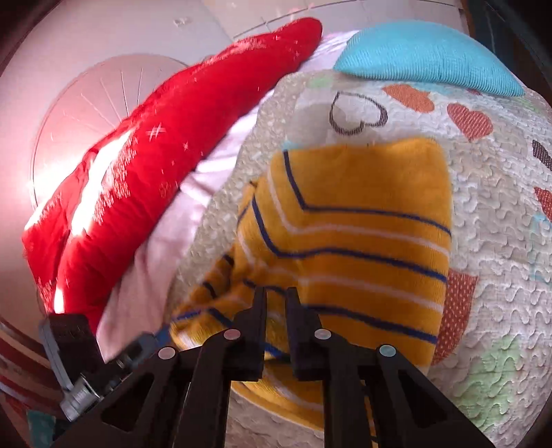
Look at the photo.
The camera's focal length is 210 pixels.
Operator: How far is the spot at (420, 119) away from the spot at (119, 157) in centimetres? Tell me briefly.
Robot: Best guess: 56.7 centimetres.
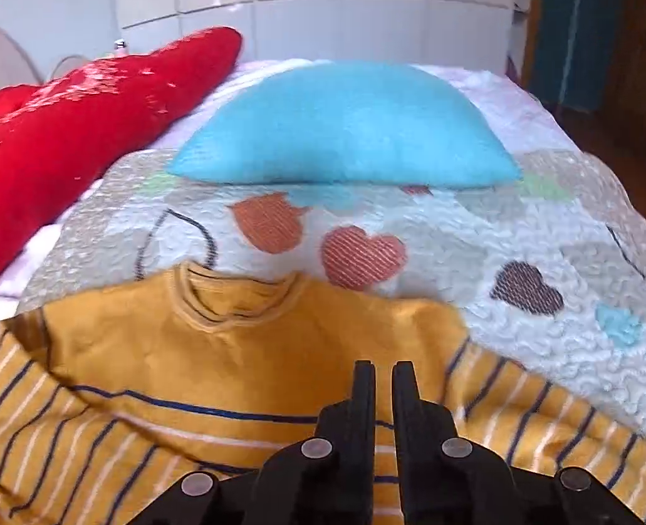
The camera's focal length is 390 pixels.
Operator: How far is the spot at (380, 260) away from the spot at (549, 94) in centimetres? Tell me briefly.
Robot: Best guess: 296.4 centimetres.
